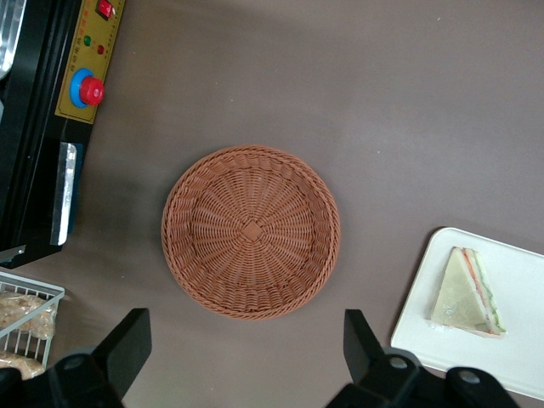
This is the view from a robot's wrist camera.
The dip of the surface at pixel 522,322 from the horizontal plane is 0 deg.
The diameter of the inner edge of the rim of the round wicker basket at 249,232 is 27 cm.
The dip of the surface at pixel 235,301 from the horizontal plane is 53 deg.
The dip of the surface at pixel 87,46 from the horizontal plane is 89 deg.
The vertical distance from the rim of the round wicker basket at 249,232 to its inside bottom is 5 cm.
